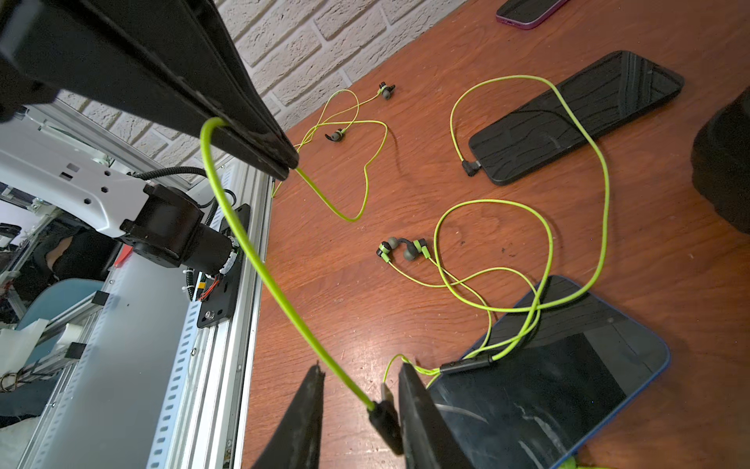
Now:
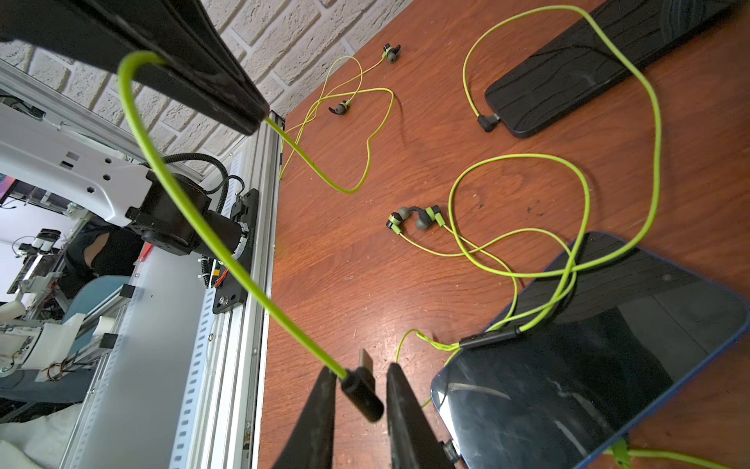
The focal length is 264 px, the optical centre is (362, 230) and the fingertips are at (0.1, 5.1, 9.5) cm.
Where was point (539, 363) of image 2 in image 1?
[507, 389]
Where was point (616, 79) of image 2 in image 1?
[576, 145]
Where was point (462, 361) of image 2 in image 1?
[441, 385]
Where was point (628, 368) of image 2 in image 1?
[578, 396]
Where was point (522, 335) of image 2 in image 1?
[494, 364]
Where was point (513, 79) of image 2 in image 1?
[494, 133]
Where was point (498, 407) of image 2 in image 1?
[472, 428]
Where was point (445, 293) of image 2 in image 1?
[428, 320]
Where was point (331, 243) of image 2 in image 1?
[322, 265]
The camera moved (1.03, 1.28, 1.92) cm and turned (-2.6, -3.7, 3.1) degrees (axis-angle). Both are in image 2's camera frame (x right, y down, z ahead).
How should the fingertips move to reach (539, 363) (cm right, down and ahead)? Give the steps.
In image 1: (507, 389)
Lens distortion: small
With the camera's turn undone = (507, 389) rotated by (2.6, 3.7, -3.1) degrees = (534, 370)
Shift in y = 370 − 363 = 7 px, too small to triangulate
Depth ≈ 14.5 cm
Right of the camera ≈ 9.8 cm
Down from the camera ≈ 6.8 cm
From the fingertips = (right, down, depth) − fingertips = (9.8, 6.8, 14.5) − (0.1, 5.1, 9.5) = (9.7, 1.7, 5.0) cm
Between the fingers? no
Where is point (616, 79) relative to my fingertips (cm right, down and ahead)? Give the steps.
In image 1: (576, 145)
Lens distortion: small, but non-square pixels can throw off triangulation
Depth ≈ 18.2 cm
Right of the camera ≈ 17.7 cm
Down from the camera ≈ -9.7 cm
From the fingertips = (right, down, depth) − fingertips = (17.7, -9.7, 18.2) − (0.1, 5.1, 9.5) = (17.6, -14.8, 8.7) cm
Between the fingers? no
